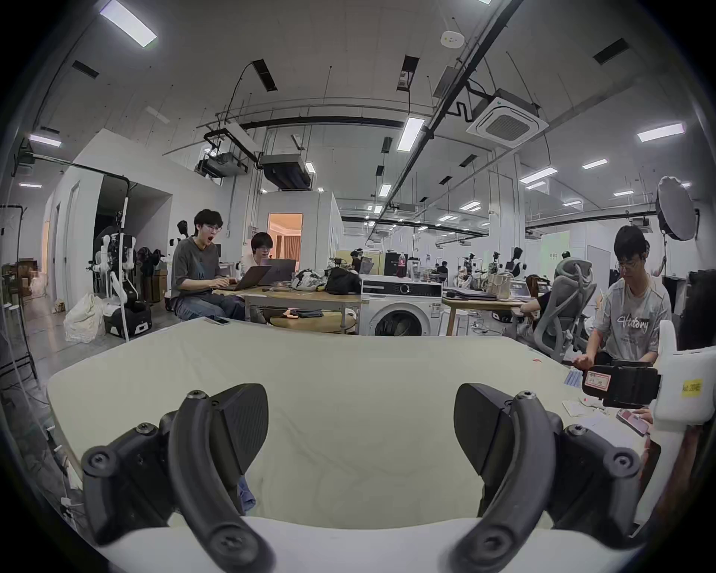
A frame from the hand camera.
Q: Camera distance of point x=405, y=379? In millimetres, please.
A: 677 millimetres.
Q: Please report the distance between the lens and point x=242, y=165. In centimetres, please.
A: 465.1 centimetres.
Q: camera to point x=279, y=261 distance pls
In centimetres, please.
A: 159.1 centimetres.
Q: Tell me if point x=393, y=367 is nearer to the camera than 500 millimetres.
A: No.
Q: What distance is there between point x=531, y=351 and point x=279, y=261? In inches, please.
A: 70.9 inches.
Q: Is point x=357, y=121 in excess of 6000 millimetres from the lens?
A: No.
